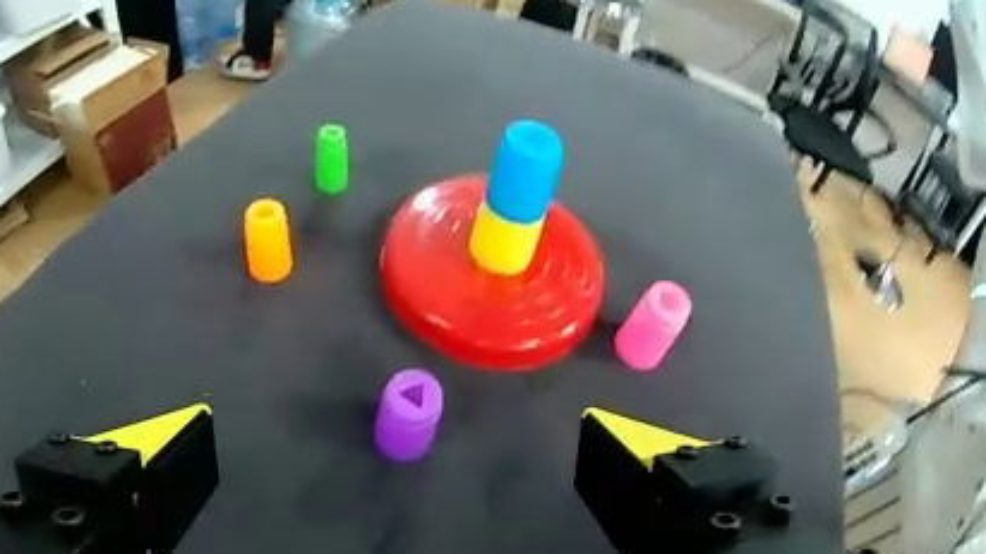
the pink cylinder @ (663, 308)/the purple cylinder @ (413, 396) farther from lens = pink cylinder
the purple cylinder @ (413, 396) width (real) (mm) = 30
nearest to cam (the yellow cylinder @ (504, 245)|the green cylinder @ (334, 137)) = yellow cylinder
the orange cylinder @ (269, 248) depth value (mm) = 353
